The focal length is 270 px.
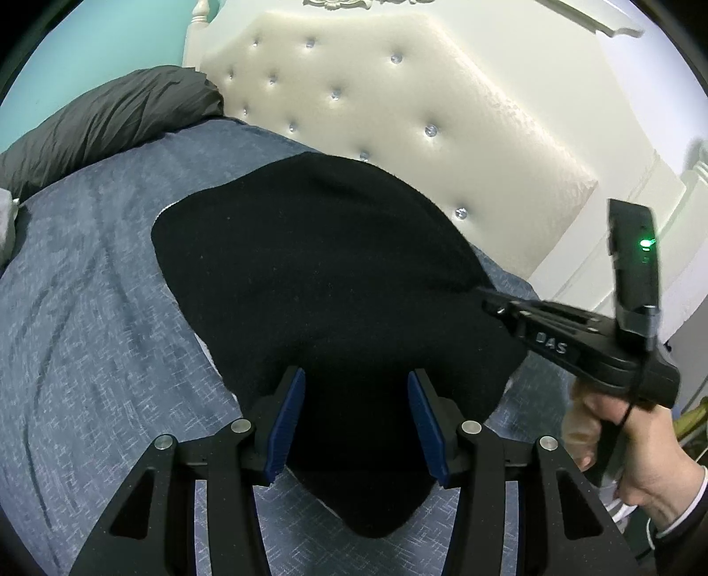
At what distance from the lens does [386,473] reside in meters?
0.113

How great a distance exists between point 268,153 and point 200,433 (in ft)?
1.614

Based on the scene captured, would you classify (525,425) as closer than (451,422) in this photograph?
No

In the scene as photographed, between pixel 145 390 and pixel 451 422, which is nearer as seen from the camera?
pixel 451 422

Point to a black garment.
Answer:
(319, 275)

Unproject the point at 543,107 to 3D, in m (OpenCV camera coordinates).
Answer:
(0.257, -0.264, 0.235)

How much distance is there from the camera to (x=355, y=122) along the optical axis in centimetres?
40.7

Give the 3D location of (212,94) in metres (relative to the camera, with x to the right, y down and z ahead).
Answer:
(-0.381, -0.542, 0.487)

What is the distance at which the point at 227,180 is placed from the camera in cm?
39.7

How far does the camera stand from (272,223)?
19.1 cm

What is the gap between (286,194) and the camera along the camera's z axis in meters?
0.209

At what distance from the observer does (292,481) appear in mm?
172

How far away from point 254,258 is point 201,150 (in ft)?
1.603

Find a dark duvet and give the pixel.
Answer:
(102, 115)

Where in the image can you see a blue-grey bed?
(89,346)

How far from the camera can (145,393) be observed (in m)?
0.177

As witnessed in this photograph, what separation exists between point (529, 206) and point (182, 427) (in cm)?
48.8

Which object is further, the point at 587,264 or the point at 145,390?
the point at 587,264

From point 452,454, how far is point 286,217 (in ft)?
0.610

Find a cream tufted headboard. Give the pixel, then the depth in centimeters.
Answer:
(398, 111), 35.5 centimeters

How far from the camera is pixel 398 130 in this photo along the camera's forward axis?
37.5cm
